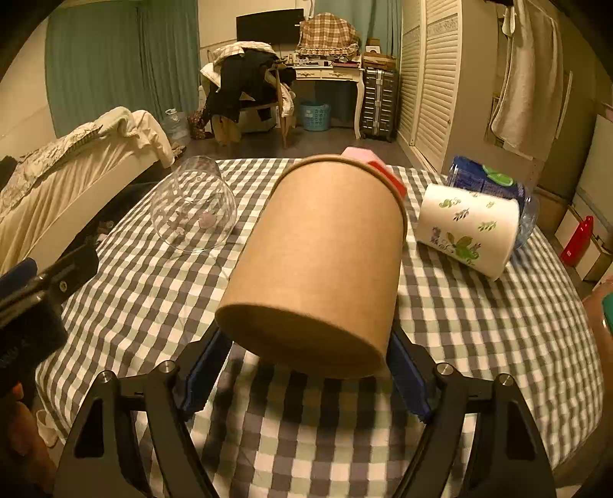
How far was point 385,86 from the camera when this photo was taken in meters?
1.59

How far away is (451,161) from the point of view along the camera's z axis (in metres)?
0.95

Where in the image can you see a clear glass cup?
(194,209)

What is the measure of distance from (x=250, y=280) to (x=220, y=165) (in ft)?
1.01

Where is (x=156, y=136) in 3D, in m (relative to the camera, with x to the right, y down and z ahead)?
(-0.883, -0.710, 1.047)

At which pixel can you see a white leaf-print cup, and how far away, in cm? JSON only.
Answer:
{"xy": [469, 228], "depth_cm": 14.1}

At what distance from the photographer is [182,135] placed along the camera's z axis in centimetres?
203.4

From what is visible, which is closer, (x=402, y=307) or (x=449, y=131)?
(x=402, y=307)

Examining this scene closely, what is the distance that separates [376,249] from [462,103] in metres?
1.18

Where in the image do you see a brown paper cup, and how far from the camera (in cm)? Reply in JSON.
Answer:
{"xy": [322, 264], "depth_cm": 7.6}

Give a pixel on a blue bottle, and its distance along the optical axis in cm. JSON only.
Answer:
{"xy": [487, 180], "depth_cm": 17.0}

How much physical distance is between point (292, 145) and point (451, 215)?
1.91 metres

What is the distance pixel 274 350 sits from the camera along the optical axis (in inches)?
3.87

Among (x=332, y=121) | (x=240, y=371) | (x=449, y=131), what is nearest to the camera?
(x=240, y=371)

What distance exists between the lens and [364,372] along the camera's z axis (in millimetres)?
91

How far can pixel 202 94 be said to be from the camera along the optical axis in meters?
1.94

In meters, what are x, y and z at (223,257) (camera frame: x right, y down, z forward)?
(-0.067, 0.000, 0.184)

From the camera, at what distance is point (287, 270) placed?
7.5cm

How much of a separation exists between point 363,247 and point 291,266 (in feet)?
0.09

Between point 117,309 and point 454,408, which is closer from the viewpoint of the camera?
point 454,408

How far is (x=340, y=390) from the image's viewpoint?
0.11 m
